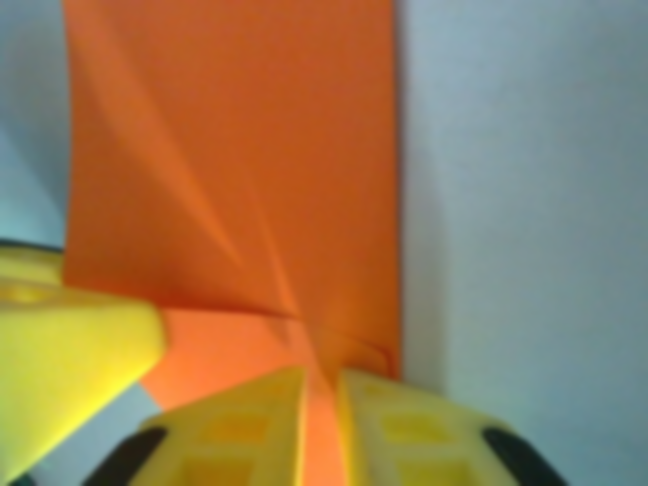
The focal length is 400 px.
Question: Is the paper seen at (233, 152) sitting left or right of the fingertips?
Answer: left

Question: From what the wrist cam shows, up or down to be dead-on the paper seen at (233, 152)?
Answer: up

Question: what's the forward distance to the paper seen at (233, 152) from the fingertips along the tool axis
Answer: 2.0 cm

